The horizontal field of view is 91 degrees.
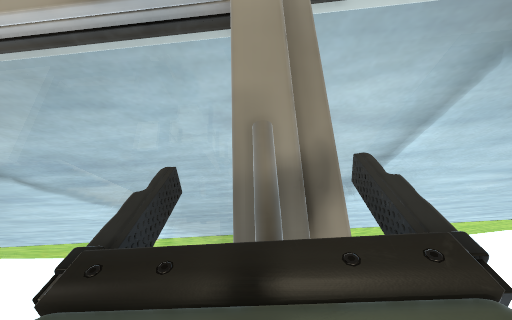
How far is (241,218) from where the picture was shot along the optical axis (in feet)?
0.682

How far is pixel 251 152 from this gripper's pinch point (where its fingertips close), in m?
0.067

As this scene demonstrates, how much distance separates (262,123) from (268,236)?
7.9cm

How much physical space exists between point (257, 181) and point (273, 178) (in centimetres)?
1.1

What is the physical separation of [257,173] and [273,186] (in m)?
0.014

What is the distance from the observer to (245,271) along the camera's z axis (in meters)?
0.066

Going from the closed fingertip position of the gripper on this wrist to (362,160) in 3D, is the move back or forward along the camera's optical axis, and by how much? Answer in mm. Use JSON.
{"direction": "back", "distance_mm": 18}

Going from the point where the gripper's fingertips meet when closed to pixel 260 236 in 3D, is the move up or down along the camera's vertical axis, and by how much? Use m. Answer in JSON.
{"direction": "down", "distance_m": 0.037}

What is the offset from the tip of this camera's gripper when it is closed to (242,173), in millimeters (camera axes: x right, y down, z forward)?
(-17, 3, 58)

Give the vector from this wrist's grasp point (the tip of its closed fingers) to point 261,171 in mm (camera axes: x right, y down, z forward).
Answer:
(-1, -1, 5)

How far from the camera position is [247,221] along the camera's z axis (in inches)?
8.13

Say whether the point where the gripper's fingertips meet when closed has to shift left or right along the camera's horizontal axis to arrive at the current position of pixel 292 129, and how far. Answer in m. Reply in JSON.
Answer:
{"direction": "right", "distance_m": 0.028}

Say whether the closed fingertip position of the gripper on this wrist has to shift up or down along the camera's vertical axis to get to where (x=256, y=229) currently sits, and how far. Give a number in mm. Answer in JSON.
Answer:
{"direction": "down", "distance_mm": 34}

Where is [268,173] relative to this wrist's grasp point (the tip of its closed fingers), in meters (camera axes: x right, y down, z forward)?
(0.003, 0.000, 0.004)

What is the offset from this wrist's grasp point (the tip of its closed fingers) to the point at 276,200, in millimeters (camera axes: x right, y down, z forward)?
(8, 17, -1)

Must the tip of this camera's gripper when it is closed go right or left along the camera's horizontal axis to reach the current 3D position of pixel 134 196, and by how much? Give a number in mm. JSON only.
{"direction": "left", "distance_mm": 68}

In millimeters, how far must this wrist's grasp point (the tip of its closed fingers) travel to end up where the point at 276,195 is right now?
16

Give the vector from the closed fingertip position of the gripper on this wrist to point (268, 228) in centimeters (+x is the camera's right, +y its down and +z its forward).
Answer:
(0.2, 3.3, -1.0)

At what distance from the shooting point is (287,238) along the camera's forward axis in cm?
19.9

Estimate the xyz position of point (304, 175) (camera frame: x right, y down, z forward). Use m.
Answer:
(0.046, 0.015, 0.239)
